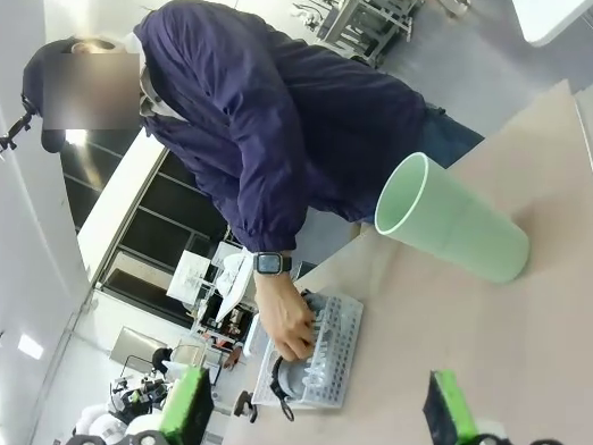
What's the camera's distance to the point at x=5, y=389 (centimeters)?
314.4cm from the camera.
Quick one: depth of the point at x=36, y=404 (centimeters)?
Somewhere near 429.7cm.
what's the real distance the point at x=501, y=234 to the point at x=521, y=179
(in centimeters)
12.2cm
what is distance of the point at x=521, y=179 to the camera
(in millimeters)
Somewhere near 455mm.
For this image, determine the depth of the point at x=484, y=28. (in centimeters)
The point at x=484, y=28 sits about 249.8cm away.
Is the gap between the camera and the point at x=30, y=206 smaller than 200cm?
no
